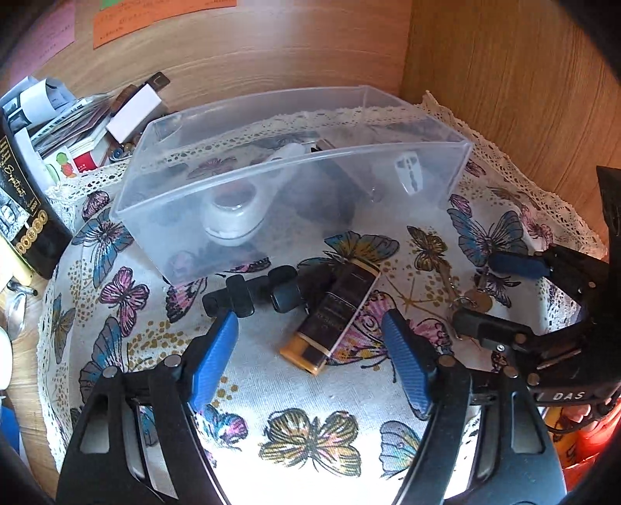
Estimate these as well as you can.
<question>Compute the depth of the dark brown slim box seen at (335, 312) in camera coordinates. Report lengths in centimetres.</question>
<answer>approximately 12.8 centimetres</answer>
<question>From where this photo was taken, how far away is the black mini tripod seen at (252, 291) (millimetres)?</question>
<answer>approximately 132 millimetres</answer>
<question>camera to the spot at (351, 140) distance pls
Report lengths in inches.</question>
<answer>approximately 11.1 inches</answer>
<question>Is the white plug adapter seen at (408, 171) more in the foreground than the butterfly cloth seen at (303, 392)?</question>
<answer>no</answer>
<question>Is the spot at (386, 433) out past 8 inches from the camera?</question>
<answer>no</answer>
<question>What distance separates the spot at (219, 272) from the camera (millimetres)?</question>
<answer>approximately 154 millimetres</answer>
